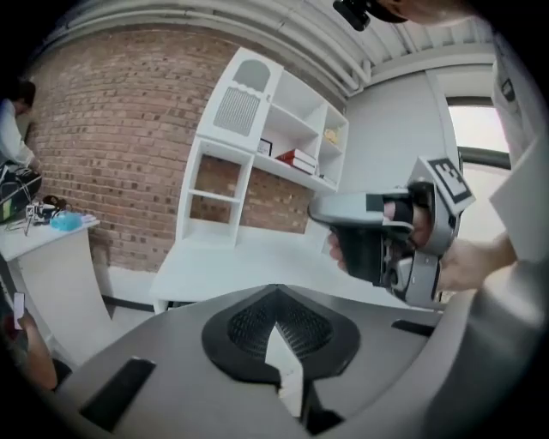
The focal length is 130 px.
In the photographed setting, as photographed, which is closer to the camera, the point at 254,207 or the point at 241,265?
the point at 241,265

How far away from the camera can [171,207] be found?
0.732m

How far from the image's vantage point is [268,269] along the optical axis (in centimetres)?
56.7

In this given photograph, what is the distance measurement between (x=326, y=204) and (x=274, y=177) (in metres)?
0.969

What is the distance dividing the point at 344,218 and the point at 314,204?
36 millimetres

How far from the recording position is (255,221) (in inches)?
40.89

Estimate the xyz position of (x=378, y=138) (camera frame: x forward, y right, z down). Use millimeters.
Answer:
(954, 1024, -814)

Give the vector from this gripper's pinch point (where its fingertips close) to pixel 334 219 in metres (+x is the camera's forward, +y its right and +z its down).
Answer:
(0.015, 0.053, -0.054)

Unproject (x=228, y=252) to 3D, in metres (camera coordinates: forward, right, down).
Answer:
(0.616, -0.233, 0.161)

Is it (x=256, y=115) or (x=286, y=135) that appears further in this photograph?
(x=286, y=135)

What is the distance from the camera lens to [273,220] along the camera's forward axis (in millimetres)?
1114

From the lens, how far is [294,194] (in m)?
1.159

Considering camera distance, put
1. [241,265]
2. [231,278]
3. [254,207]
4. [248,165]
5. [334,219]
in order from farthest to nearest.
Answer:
[254,207]
[248,165]
[241,265]
[231,278]
[334,219]

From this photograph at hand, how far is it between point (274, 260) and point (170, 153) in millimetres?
948

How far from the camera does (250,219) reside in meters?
1.018

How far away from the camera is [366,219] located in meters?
0.105

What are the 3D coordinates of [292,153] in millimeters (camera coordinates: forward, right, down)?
(719, 100, -397)

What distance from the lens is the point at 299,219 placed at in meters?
1.249

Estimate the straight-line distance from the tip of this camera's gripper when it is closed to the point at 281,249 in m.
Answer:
0.773

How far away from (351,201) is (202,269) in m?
0.501

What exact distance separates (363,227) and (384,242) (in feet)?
0.106

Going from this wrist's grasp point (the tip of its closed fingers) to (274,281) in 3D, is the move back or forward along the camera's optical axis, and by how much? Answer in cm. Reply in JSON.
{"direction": "forward", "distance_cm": 38.0}

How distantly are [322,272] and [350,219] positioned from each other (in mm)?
666

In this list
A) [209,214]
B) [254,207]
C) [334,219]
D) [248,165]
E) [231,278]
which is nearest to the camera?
[334,219]

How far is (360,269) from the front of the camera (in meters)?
0.125

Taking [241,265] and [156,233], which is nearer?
[241,265]

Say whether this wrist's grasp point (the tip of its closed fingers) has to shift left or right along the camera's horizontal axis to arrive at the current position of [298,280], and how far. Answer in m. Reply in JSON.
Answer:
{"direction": "right", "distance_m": 0.096}
